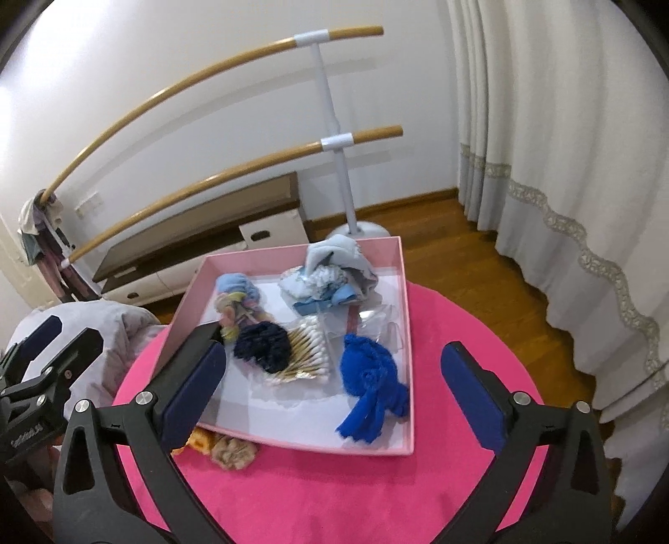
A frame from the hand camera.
**Point to the navy knit scrunchie. If it isn't there, say 'can't see it'.**
(262, 347)

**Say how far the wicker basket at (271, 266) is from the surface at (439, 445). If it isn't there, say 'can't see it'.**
can't see it

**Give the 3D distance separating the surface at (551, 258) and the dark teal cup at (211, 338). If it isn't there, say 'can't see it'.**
can't see it

**What's the camera depth reading for the round pink table at (335, 480)? If it isn't there, say 'can't see it'.**
About 17.1 centimeters

**I need to know which of the surface at (168, 205) and the surface at (533, 335) is farther from the camera.**
The surface at (168, 205)

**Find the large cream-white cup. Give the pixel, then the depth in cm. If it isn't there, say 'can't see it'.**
can't see it

